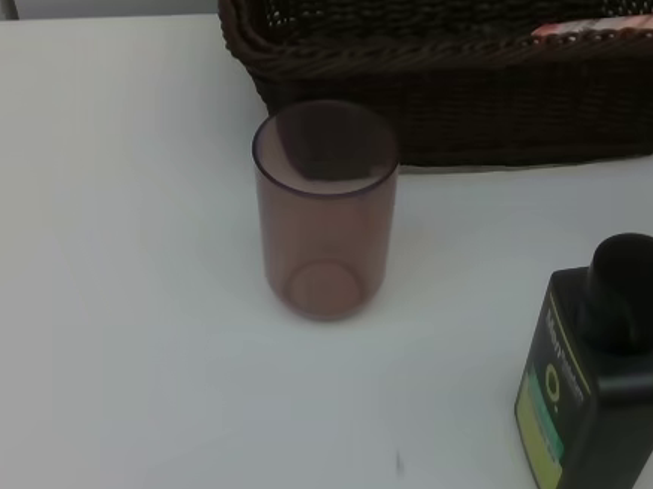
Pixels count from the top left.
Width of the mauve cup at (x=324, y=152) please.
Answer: About 0.063 m
